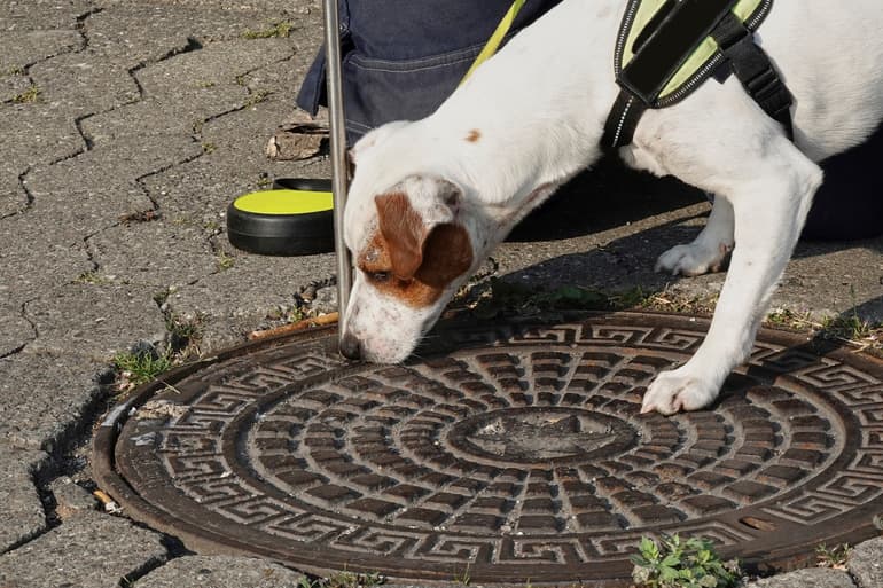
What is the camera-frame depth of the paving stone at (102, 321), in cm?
395.5
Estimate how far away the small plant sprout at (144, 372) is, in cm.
365.4
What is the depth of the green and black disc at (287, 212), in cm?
434.8
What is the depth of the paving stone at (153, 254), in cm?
442.2
